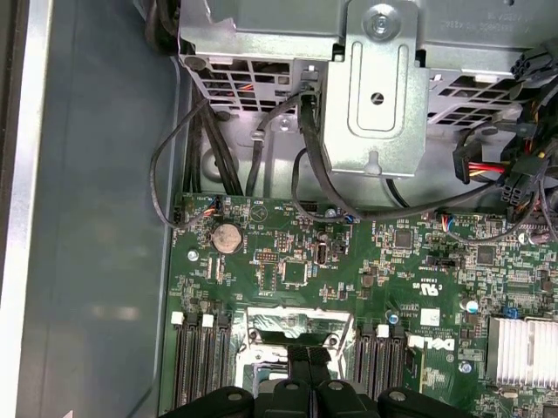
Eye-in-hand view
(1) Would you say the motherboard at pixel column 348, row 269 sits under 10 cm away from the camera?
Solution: No.
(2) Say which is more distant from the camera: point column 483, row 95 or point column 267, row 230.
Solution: Point column 267, row 230.
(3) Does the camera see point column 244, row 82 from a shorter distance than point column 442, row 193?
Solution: Yes.
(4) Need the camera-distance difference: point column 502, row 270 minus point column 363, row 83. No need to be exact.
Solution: About 8 cm.
